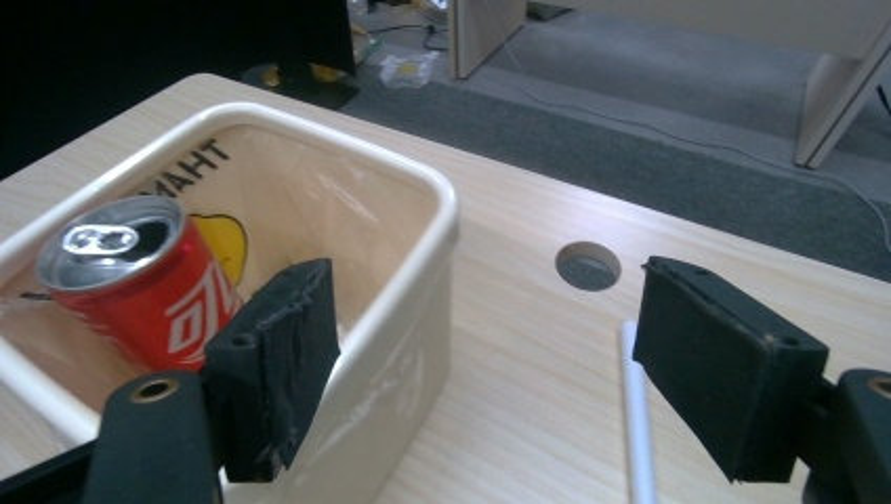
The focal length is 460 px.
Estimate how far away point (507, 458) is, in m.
0.265
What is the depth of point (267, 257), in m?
0.313
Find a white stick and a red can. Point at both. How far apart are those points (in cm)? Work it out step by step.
White stick: pixel (635, 418), depth ≈ 27.1 cm
Red can: pixel (137, 284), depth ≈ 17.0 cm
Gap across the image ≈ 24.4 cm
Depth gap = 27.1 - 17.0 = 10.1 cm
Distance = √(gap across the image² + depth gap²) = √(24.4² + 10.1²) = 26.4 cm
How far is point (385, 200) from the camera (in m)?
0.236
